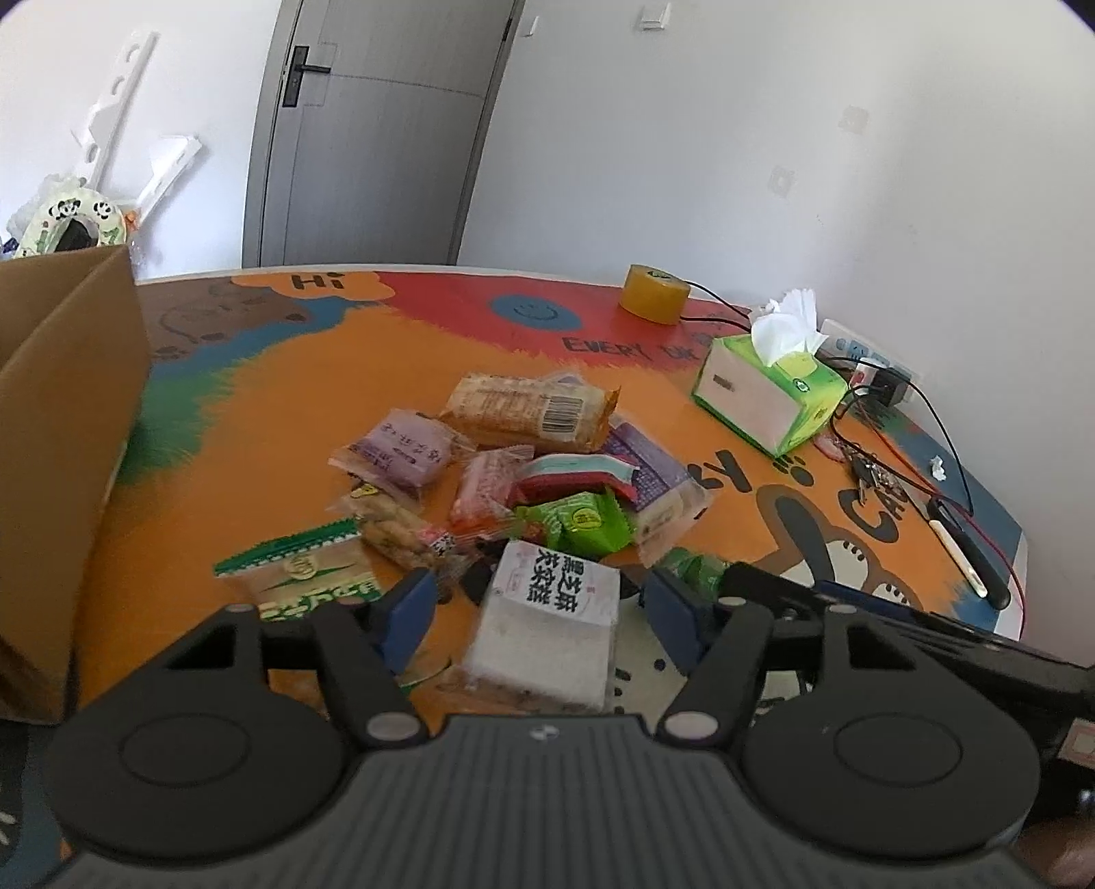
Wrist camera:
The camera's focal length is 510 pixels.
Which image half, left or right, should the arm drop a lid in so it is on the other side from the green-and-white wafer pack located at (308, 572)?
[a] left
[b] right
[b]
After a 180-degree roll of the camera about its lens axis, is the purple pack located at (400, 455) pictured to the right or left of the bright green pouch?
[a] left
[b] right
[b]
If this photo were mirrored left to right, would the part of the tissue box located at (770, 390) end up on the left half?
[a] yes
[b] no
[a]
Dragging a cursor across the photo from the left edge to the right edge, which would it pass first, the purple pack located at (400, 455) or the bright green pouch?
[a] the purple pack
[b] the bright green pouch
[a]
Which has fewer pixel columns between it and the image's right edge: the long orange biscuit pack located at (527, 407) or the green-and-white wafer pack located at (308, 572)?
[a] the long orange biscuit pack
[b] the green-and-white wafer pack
[a]
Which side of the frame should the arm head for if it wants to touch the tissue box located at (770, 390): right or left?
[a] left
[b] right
[b]
